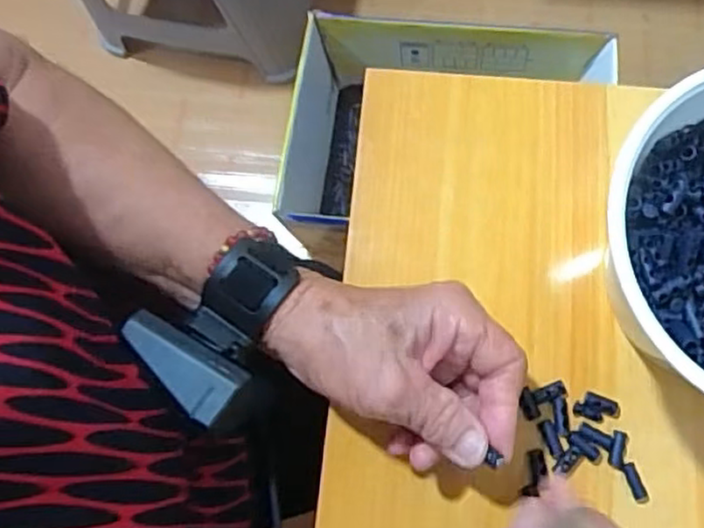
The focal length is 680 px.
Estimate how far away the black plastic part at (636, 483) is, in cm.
36.6
